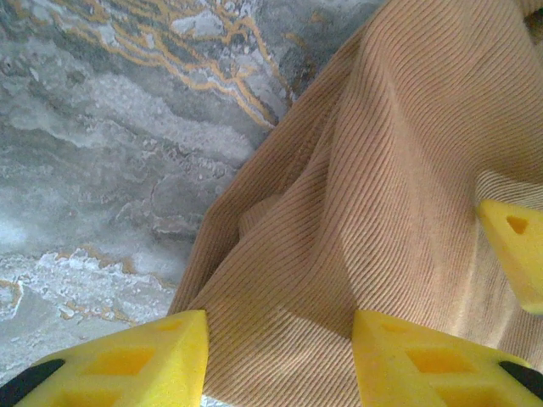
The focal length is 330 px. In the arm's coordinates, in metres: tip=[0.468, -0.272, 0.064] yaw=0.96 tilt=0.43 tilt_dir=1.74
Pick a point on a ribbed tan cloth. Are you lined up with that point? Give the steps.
Ribbed tan cloth: at (348, 215)
Spot straight below the gripper: (280, 329)
Error right in the picture ≈ 0.016 m
Error up in the picture ≈ 0.033 m
Picture right, in the arm's axes = (cos(yaw), sin(yaw)) = (cos(0.96), sin(0.96)) = (0.574, 0.819)
Picture up, in the arm's axes = (-sin(yaw), cos(yaw)) = (-0.819, 0.574)
Move = error right * picture right + error up * picture up = 0.016 * (0.574, 0.819) + 0.033 * (-0.819, 0.574) = (-0.018, 0.032) m
Target = tip + move = (0.468, -0.272) + (-0.018, 0.032) = (0.450, -0.240) m
Length of the move = sqrt((-0.018)^2 + 0.032^2) = 0.037 m
Lined up (within 0.02 m)? 0.037 >= 0.02, so no
